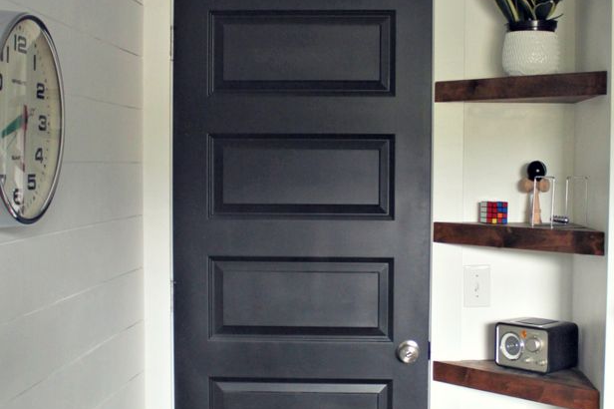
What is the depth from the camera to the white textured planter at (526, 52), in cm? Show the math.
Edges: (501, 50), (558, 50)
Physical size across the line of sight: about 16.1 cm
Size in the image = 558 - 501 = 57 px
Focal length: about 960 px
Distance from the camera = focal length * physical size / size in the image = 960 * 16.1 / 57 = 271.2 cm
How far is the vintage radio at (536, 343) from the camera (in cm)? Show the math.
Edges: (494, 346), (578, 346)
Physical size across the line of sight: about 24.6 cm
Size in the image = 578 - 494 = 84 px
Distance from the camera = focal length * physical size / size in the image = 960 * 24.6 / 84 = 281.1 cm
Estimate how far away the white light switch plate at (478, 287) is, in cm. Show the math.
Edges: (477, 266), (477, 308)
Physical size across the line of sight: about 13.1 cm
Size in the image = 308 - 266 = 42 px
Distance from the camera = focal length * physical size / size in the image = 960 * 13.1 / 42 = 299.4 cm
